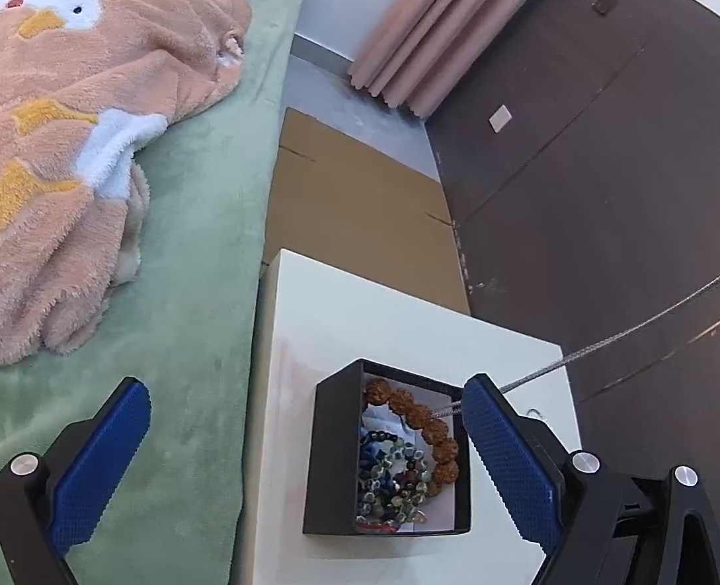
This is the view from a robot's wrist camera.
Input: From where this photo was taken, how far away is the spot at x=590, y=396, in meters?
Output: 0.817 m
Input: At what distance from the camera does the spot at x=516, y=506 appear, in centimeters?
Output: 8.1 cm
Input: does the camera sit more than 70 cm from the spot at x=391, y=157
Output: yes
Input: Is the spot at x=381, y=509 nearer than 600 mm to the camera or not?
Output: yes
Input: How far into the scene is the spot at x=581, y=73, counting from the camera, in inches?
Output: 40.8 in
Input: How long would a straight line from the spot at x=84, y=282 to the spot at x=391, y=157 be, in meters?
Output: 1.404 m
